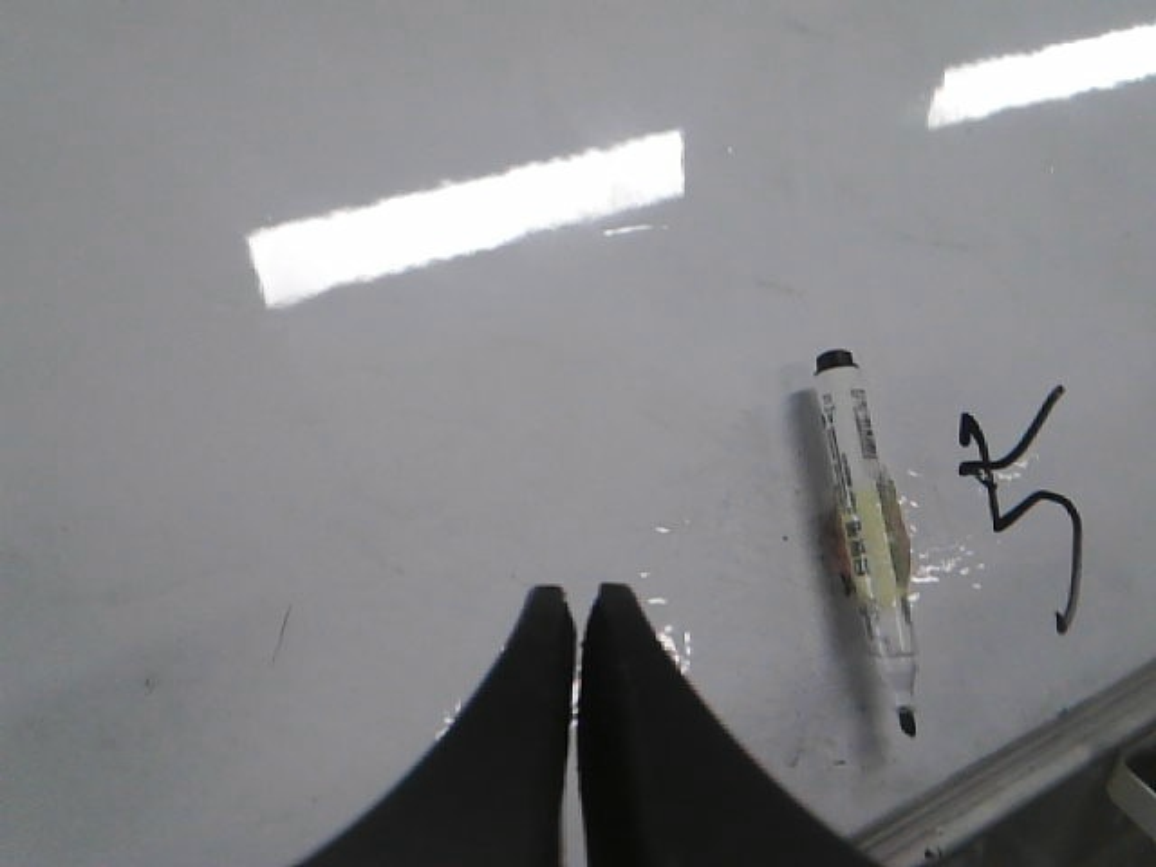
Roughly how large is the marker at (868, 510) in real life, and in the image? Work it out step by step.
Real span ≈ 13.0 cm
Edges: (844, 351), (902, 728)
Apparent span = √((902 - 844)² + (728 - 351)²) = 381 px
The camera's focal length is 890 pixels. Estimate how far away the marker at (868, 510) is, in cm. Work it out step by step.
Distance = focal length · real span / apparent span = 890 · 13.0 / 381 = 30.4 cm
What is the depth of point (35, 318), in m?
0.268
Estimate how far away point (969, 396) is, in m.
0.366
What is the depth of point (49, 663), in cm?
24.9
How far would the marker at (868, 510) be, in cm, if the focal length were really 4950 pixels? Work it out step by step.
Distance = focal length · real span / apparent span = 4950 · 13.0 / 381 = 168.9 cm
